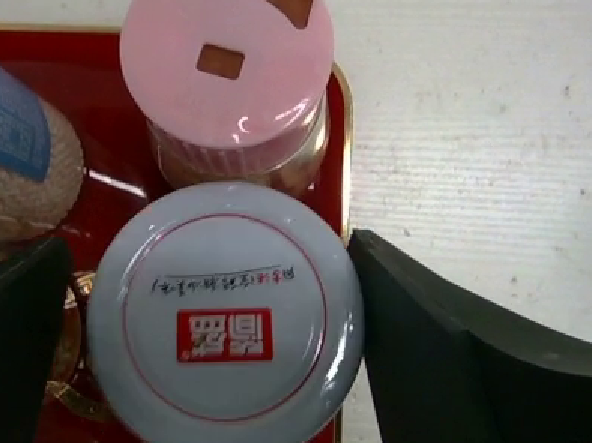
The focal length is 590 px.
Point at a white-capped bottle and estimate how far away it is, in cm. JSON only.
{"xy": [224, 323], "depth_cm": 12.3}
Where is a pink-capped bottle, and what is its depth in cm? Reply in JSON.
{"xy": [224, 53], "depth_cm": 12.5}
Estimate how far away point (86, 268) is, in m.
0.230
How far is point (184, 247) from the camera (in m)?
0.129
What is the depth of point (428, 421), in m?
0.093
